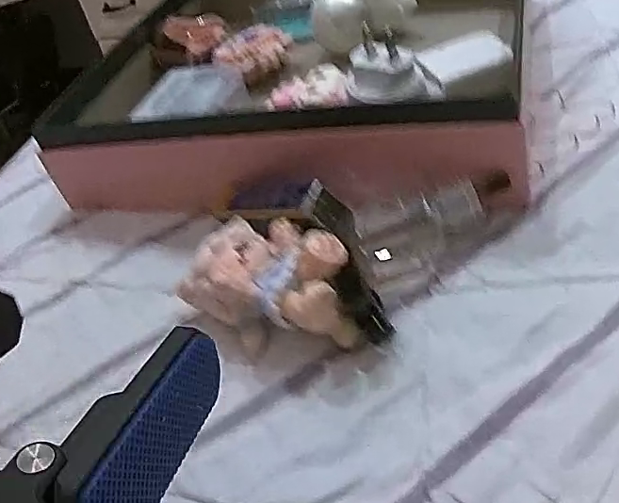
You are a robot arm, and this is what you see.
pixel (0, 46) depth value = 1.691 meters
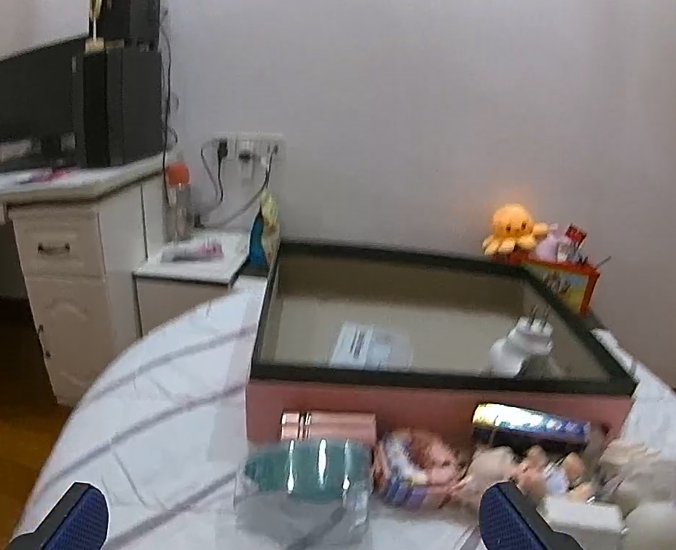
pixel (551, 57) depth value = 1.260 meters
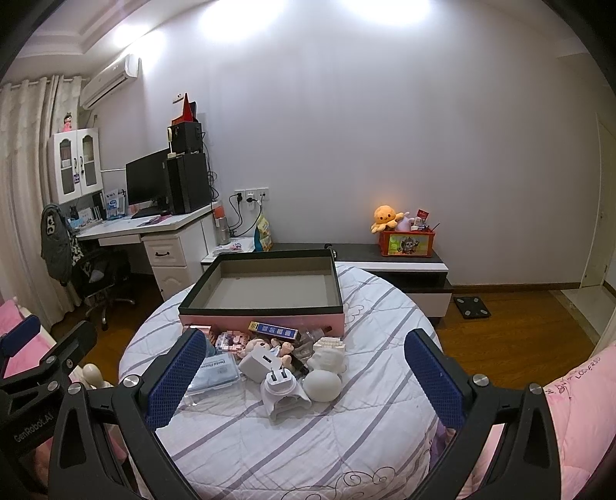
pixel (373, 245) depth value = 1.514 meters
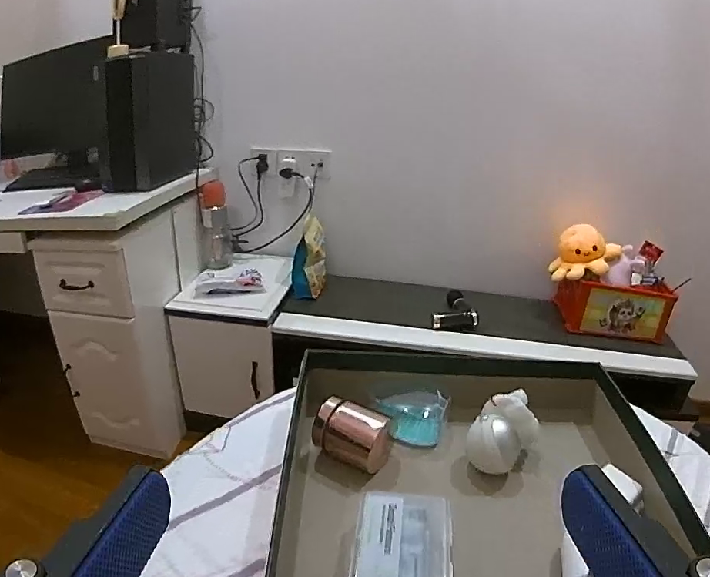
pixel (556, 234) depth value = 1.351 meters
